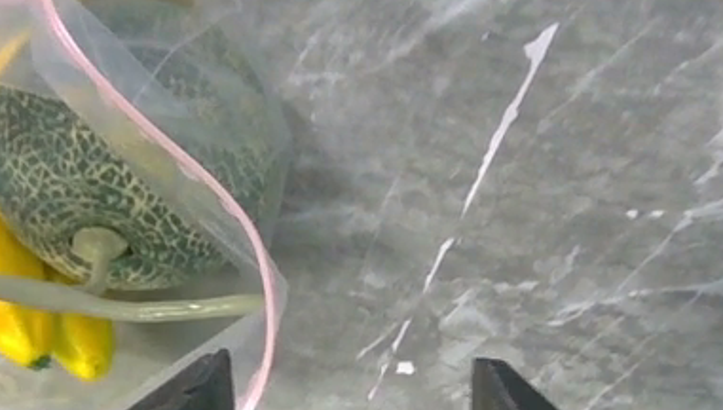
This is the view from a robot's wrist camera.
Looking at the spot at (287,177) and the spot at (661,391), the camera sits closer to the spot at (661,391).
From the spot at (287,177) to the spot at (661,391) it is 19.9 centimetres.
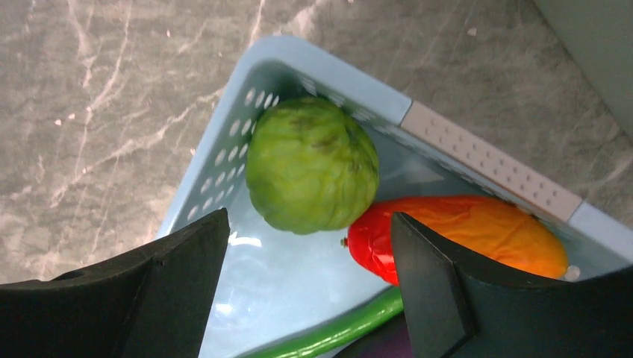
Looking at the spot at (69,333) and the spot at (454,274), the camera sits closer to the spot at (69,333).
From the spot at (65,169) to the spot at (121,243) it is 6.3 centimetres.
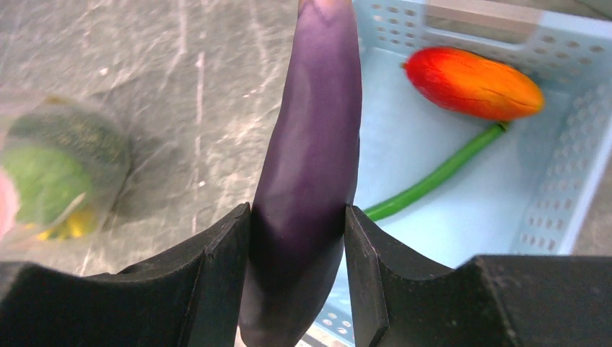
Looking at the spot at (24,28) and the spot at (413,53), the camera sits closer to the spot at (413,53).
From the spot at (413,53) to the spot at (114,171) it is 36.2 centimetres.
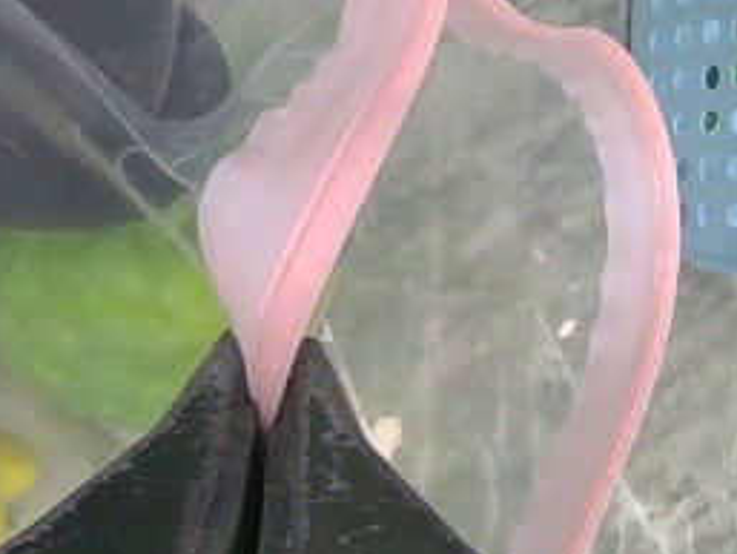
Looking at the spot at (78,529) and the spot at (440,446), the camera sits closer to the spot at (78,529).
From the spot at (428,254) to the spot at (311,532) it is 34.8 centimetres.
